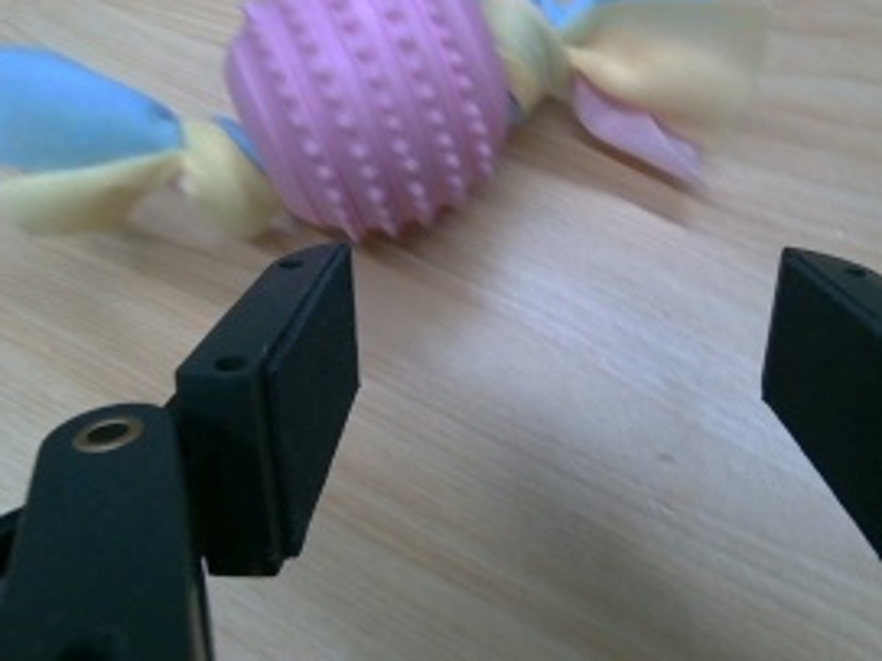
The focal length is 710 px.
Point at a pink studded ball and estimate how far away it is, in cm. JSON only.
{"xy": [369, 86], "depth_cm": 12.5}
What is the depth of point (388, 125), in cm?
12.7
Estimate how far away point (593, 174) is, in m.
0.174
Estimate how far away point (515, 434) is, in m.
0.143
